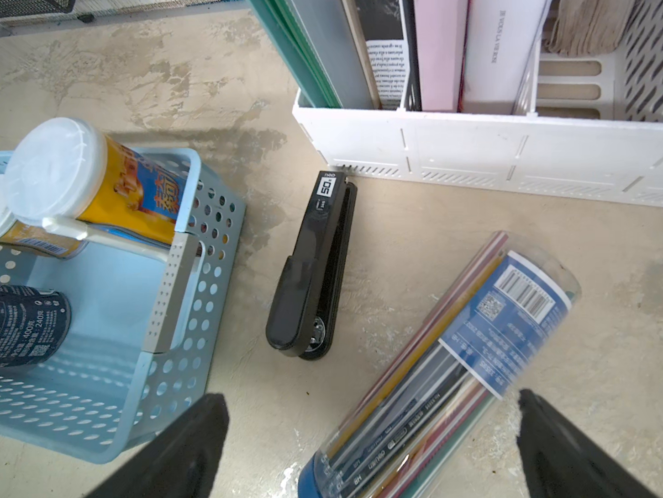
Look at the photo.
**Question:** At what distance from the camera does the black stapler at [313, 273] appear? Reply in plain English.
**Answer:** It's 23.2 cm away.

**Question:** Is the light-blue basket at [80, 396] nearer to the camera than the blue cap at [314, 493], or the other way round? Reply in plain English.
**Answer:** That would be the blue cap.

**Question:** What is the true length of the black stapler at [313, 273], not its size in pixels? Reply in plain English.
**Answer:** 14.4 cm.

